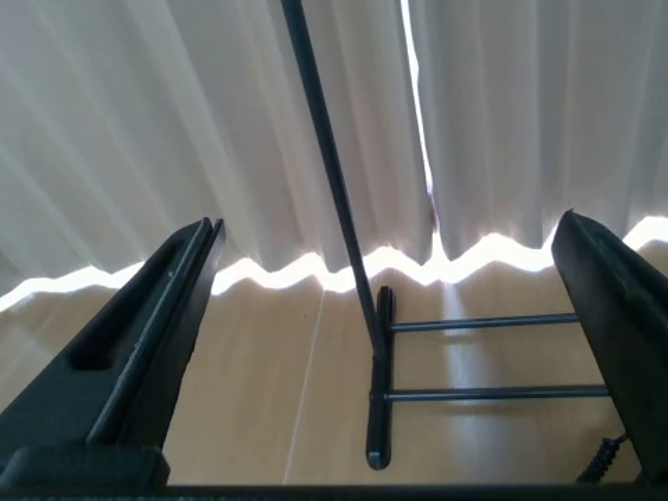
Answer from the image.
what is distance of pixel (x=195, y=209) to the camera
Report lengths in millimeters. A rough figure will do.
Looks like 1168 millimeters.
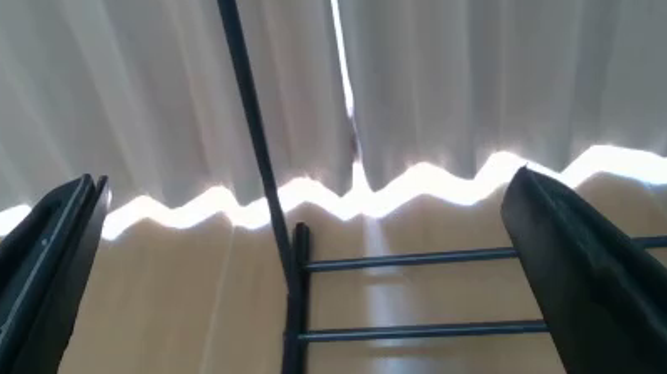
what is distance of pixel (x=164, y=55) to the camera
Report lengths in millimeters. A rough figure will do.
Looks like 1051 millimeters.
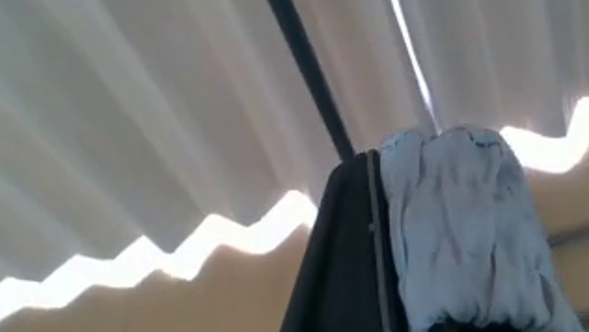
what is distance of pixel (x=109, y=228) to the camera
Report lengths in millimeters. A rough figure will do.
Looks like 1336 millimeters.
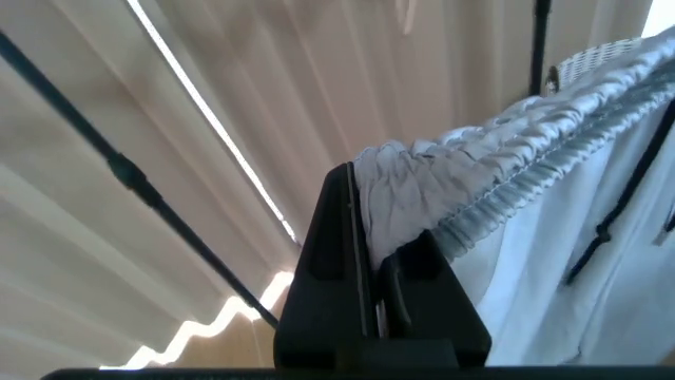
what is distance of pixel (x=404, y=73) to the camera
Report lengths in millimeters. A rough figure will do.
Looks like 950 millimeters.
